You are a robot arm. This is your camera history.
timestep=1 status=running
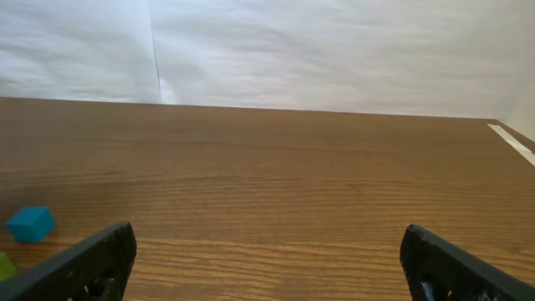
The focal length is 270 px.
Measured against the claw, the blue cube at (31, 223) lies left.
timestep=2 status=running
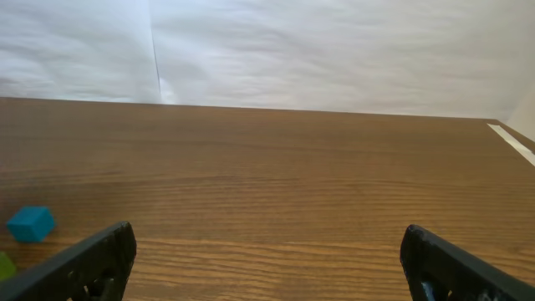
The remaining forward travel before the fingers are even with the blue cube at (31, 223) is 0.14m.
